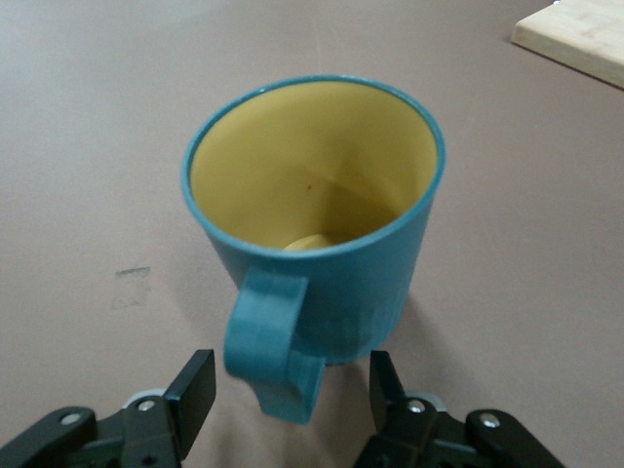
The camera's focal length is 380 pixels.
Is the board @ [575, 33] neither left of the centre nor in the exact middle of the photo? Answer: yes
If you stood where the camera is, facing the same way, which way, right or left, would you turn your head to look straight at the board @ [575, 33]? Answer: right
